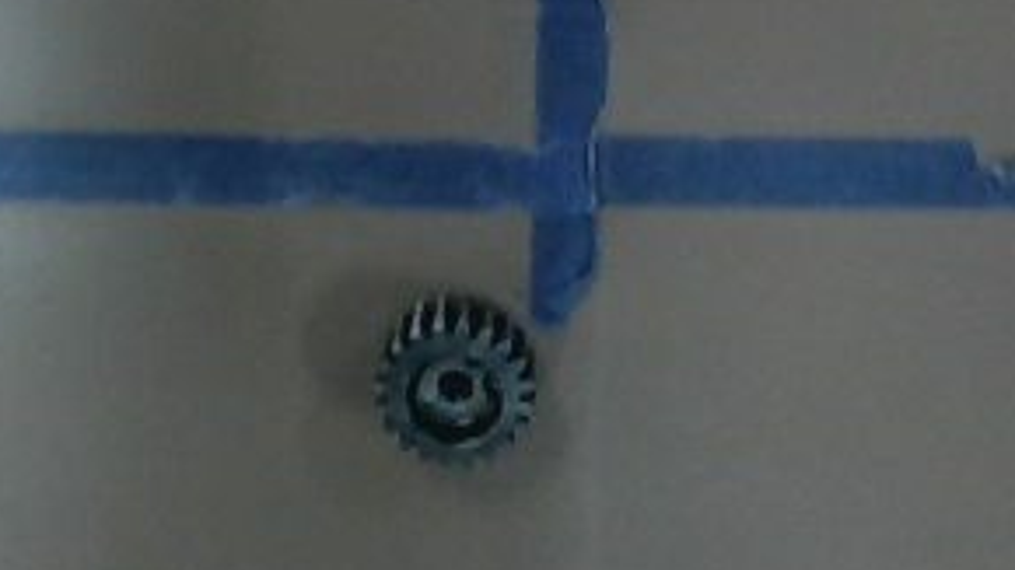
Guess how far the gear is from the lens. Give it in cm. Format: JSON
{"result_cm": 22.2}
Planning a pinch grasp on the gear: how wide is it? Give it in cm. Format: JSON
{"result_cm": 2.1}
